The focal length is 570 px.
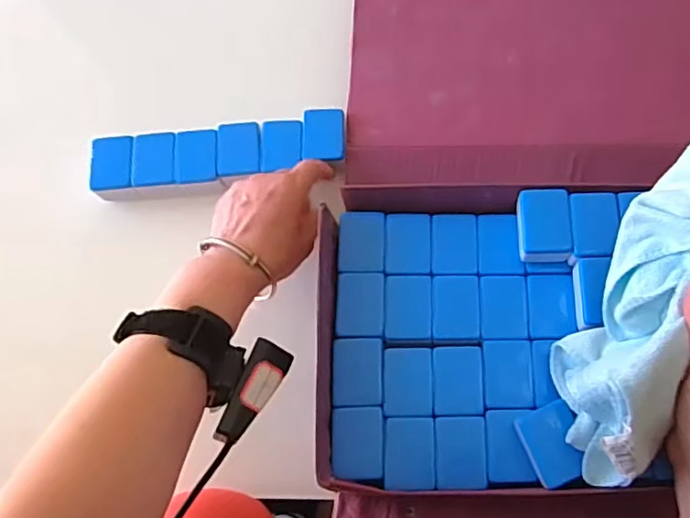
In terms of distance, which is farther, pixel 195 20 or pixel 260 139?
pixel 195 20

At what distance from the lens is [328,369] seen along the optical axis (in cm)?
40.2

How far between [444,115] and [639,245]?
234mm

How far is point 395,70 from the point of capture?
54.6 cm

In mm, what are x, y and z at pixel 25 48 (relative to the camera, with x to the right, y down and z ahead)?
(-302, -202, 630)

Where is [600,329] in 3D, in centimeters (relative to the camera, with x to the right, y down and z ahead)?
(17.0, 4.7, 35.0)

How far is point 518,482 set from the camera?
364 millimetres

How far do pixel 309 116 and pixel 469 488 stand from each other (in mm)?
342

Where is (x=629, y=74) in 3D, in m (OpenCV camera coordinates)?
(0.270, -0.176, 0.514)

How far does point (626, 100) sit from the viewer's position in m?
0.502

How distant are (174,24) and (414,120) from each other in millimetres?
296

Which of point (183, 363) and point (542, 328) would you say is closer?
point (183, 363)

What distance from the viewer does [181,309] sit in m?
0.377

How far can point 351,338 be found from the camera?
16.59 inches

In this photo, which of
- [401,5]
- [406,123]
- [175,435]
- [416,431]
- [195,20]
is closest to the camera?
[175,435]

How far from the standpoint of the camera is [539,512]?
1.295 feet

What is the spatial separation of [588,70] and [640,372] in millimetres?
355

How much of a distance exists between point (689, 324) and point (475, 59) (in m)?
0.350

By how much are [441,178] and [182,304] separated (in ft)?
0.788

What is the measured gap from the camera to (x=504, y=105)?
51.6 cm

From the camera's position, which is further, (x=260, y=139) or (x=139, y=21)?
(x=139, y=21)

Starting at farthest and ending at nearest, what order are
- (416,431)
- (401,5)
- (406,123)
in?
(401,5) → (406,123) → (416,431)

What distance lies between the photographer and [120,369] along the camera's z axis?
0.337m
